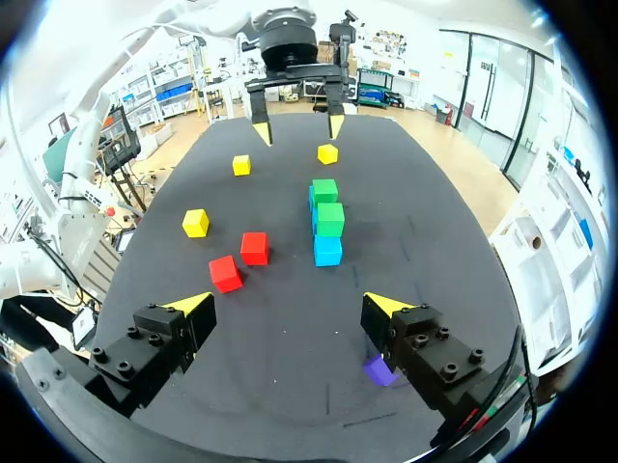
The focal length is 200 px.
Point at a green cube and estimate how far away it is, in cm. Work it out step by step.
Position in the image: (331, 219)
Edges: (330, 203), (330, 236)
Span in pixels = 236 - 203 = 33 px
True span ~ 4.0 cm
Distance from the camera = focal length * true span / span in pixels = 200 * 4.0 / 33 = 24.2 cm
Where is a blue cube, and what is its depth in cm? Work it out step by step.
Position in the image: (326, 246)
Edges: (314, 251), (342, 251)
Span in pixels = 342 - 314 = 28 px
True span ~ 3.3 cm
Distance from the camera = focal length * true span / span in pixels = 200 * 3.3 / 28 = 23.6 cm
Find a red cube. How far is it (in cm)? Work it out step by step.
Position in the image: (254, 248)
Edges: (254, 232), (254, 264)
Span in pixels = 264 - 232 = 32 px
True span ~ 4.0 cm
Distance from the camera = focal length * true span / span in pixels = 200 * 4.0 / 32 = 25.0 cm
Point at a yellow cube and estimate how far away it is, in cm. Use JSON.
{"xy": [196, 222], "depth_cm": 27.1}
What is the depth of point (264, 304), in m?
0.22
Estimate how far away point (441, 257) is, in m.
0.25
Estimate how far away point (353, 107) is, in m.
2.14
